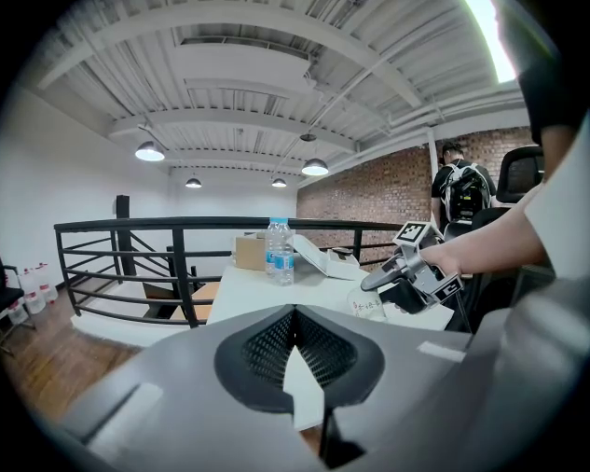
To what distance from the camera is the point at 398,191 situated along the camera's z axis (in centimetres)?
216.5

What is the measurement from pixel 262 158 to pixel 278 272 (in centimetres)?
462.7

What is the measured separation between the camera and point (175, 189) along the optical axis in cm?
438.8

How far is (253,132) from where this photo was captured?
2.860m

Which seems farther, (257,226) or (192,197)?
(192,197)

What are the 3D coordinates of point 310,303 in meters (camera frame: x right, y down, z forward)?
(0.043, 0.181, 0.355)

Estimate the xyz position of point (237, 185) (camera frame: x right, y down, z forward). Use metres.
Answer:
(-2.330, -2.056, 5.258)

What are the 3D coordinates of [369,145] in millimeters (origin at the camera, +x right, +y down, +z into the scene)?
(1674, -2016, 2625)

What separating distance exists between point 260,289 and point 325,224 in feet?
2.454

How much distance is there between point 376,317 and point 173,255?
1.043m

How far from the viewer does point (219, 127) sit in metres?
2.478

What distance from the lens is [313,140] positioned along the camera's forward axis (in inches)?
86.43

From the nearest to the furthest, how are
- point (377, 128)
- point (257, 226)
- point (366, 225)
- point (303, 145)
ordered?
1. point (257, 226)
2. point (366, 225)
3. point (377, 128)
4. point (303, 145)

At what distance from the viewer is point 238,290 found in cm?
39.7

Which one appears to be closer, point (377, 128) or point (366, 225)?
point (366, 225)

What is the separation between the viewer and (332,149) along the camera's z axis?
358.4 centimetres

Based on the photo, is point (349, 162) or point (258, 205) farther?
point (258, 205)

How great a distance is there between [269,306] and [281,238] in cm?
19.8

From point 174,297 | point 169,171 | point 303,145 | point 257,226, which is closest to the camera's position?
point 257,226

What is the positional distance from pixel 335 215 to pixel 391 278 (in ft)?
12.753

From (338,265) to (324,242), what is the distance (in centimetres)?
409.5

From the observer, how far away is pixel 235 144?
3.360 meters

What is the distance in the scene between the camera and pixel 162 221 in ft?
2.158
